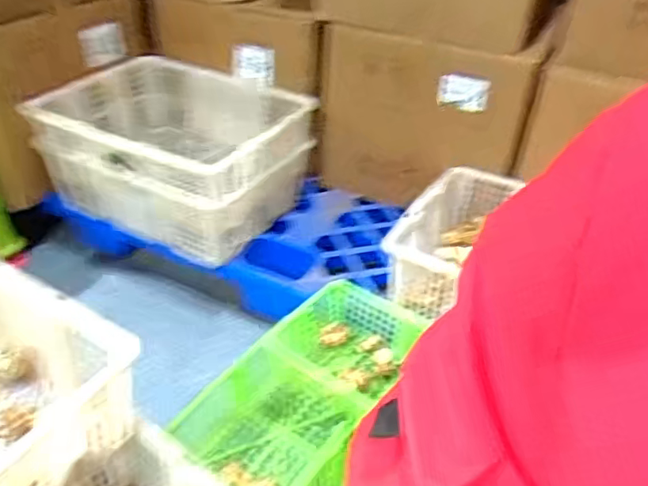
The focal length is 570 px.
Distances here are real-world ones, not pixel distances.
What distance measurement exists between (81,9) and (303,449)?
0.89 meters

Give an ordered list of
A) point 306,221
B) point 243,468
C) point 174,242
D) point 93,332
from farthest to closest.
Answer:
point 306,221, point 174,242, point 243,468, point 93,332

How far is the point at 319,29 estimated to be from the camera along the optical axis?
1.12 m

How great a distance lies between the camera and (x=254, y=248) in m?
1.12

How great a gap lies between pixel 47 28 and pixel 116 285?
0.52 metres

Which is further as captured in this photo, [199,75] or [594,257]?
[199,75]

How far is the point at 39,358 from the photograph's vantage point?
78.1cm

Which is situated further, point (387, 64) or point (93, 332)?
point (387, 64)

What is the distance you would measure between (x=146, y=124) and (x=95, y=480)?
735 mm

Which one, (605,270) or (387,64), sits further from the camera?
(387,64)

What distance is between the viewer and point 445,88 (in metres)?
1.09

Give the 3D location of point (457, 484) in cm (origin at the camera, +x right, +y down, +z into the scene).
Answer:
(5.5, 10.0, 23.3)

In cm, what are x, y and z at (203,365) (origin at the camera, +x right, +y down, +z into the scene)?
(-22.4, 22.9, 105.7)

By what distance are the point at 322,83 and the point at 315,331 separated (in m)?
0.56

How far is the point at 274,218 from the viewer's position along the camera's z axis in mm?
1198

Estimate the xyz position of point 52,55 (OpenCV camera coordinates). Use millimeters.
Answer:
(-530, -368, 1110)

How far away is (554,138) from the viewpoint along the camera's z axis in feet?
3.46

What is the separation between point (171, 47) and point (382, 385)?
0.89 meters

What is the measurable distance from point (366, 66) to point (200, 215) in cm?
48.3

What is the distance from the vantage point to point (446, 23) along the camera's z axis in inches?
45.97

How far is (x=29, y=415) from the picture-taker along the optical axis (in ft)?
2.38

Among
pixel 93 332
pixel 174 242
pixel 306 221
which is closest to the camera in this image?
pixel 93 332

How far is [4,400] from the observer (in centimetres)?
76.1
